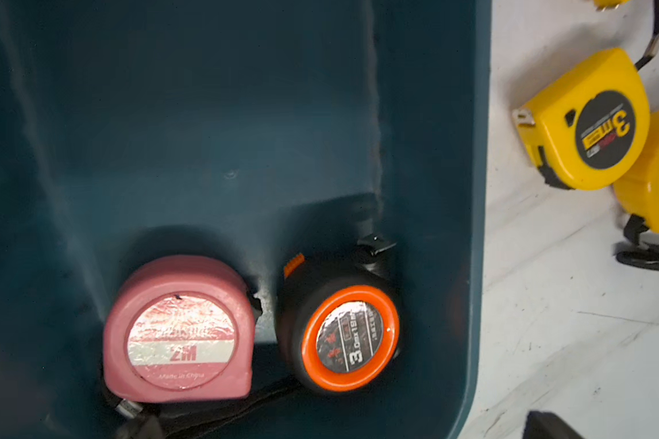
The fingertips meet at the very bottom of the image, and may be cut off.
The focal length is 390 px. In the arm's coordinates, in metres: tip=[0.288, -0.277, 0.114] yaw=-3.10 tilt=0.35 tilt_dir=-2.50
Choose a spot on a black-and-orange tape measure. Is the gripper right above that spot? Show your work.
Black-and-orange tape measure: pixel (339, 331)
Where the gripper would land: (275, 285)
Error right in the image ≈ 0.022 m
Error up in the image ≈ -0.011 m
Image right, in the arm's axes = (cos(yaw), sin(yaw)) = (cos(-3.10), sin(-3.10)) = (-0.999, -0.042)
Image up, in the arm's axes = (-sin(yaw), cos(yaw)) = (0.042, -0.999)
Move = error right · image right + error up · image up = 0.022 · (-0.999, -0.042) + (-0.011) · (0.042, -0.999) = (-0.022, 0.010) m
New position = tip + move = (0.288, -0.277) + (-0.022, 0.010) = (0.266, -0.267) m
Length of the move = √((-0.022)² + 0.010²) = 0.024 m
Lined up (within 0.02 m)? 0.024 ≥ 0.02, so no
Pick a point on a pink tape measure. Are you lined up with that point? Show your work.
Pink tape measure: pixel (178, 331)
Where the gripper would land: (275, 285)
Error right in the image ≈ -0.040 m
Error up in the image ≈ -0.010 m
Image right, in the arm's axes = (cos(yaw), sin(yaw)) = (cos(-3.10), sin(-3.10)) = (-0.999, -0.042)
Image up, in the arm's axes = (-sin(yaw), cos(yaw)) = (0.042, -0.999)
Move = error right · image right + error up · image up = -0.040 · (-0.999, -0.042) + (-0.010) · (0.042, -0.999) = (0.040, 0.012) m
New position = tip + move = (0.288, -0.277) + (0.040, 0.012) = (0.328, -0.265) m
Length of the move = √(0.040² + 0.012²) = 0.042 m
Lined up (within 0.02 m)? 0.042 ≥ 0.02, so no
